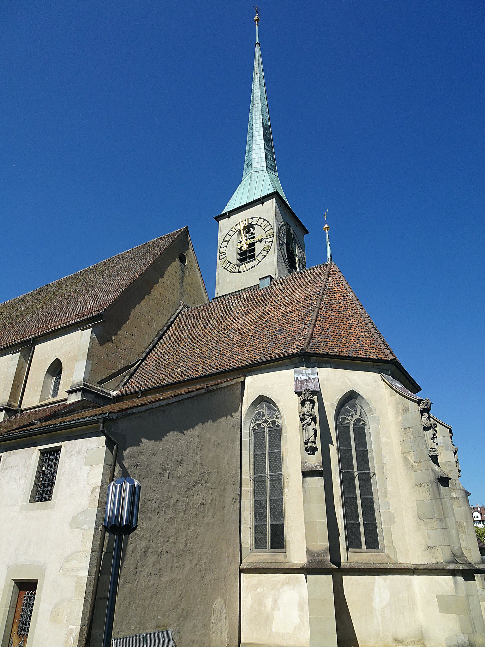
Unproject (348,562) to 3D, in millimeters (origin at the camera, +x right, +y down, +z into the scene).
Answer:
(2160, 4877, 9938)

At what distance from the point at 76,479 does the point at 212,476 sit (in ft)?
9.93

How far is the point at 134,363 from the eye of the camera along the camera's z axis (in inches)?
635

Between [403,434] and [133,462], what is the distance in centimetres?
616

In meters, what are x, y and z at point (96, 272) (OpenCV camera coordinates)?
(-6.27, -2.18, 20.92)

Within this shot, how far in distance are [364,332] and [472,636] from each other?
23.0ft

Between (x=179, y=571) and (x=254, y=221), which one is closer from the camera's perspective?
(x=179, y=571)

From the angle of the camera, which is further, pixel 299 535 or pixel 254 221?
pixel 254 221

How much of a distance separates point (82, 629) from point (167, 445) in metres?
3.35

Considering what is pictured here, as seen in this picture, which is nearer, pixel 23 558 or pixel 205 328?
pixel 23 558

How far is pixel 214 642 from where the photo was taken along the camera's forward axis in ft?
31.1

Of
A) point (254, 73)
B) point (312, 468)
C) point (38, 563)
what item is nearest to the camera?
point (38, 563)

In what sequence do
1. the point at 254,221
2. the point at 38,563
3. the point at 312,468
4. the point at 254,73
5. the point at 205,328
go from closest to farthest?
the point at 38,563
the point at 312,468
the point at 205,328
the point at 254,221
the point at 254,73

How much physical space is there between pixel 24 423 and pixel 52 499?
3.47 m

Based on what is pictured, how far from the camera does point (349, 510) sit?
10617mm

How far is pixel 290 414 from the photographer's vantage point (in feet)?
37.9

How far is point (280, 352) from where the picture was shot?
12.1 m

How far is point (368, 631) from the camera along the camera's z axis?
9.44 m

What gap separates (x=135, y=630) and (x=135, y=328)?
9.90 metres

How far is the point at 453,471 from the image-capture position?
1116 centimetres

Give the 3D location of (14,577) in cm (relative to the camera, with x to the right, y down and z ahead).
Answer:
(-408, 453, 871)

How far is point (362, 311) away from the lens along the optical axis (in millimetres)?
14078

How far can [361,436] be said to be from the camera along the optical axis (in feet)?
37.9
